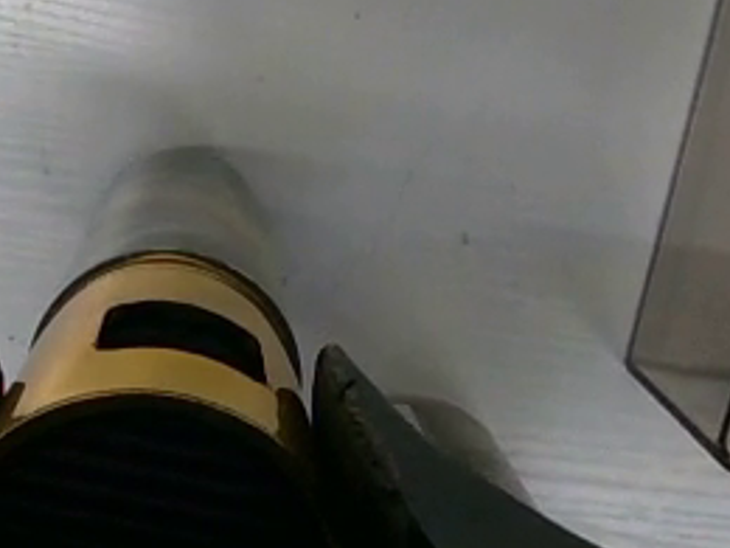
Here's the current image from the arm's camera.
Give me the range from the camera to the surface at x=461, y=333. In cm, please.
30.4 cm.
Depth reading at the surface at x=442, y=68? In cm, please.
28.5 cm.
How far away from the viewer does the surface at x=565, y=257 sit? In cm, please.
30.3 cm.
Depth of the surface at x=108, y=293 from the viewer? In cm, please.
13.6 cm.
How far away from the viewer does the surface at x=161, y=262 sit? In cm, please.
14.9 cm.
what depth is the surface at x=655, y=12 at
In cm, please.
29.0 cm.
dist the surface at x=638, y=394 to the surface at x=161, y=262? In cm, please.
19.9 cm.
